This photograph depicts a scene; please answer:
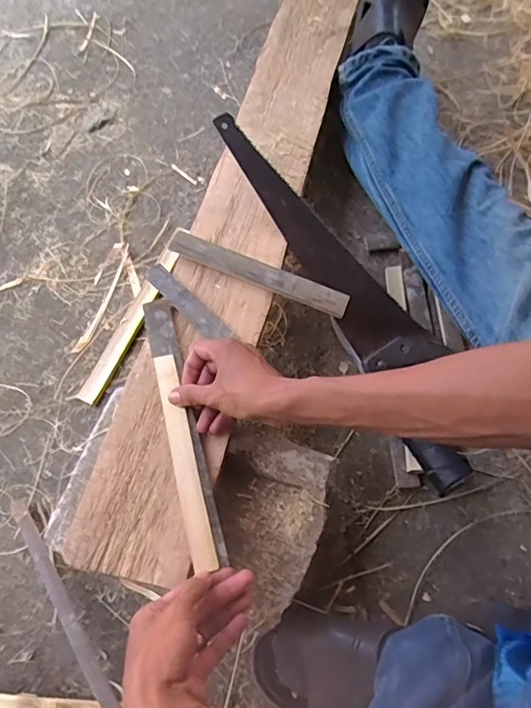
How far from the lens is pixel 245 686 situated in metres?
0.557

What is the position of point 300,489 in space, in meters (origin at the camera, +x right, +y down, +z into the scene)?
(0.039, 0.151, 0.544)

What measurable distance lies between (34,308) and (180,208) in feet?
0.898

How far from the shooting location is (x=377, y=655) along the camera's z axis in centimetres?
49.0

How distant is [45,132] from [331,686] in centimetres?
92.6

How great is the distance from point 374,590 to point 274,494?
0.178 metres

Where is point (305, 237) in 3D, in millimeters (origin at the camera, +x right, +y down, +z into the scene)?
(51, -148, 636)

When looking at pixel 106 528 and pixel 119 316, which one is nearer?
pixel 106 528

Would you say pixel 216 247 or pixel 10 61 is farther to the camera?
pixel 10 61

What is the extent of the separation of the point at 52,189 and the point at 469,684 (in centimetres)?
86.7

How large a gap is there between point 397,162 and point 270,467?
1.475 ft

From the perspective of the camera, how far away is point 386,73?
71.6cm

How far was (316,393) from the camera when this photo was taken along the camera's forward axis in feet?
1.345

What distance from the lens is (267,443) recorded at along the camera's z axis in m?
0.561

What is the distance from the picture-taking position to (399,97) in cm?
71.0

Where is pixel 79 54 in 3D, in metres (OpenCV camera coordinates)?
(-0.338, -0.543, 0.920)

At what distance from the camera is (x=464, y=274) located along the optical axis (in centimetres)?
56.8

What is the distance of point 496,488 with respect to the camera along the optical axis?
0.616 metres

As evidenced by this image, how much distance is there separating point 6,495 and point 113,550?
25.7 centimetres

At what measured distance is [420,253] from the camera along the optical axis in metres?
0.611

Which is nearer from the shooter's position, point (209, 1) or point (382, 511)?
point (382, 511)

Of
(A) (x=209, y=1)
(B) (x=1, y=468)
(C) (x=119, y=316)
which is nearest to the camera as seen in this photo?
(B) (x=1, y=468)

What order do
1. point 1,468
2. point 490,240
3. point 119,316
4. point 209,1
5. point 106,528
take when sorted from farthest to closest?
point 209,1
point 119,316
point 1,468
point 490,240
point 106,528
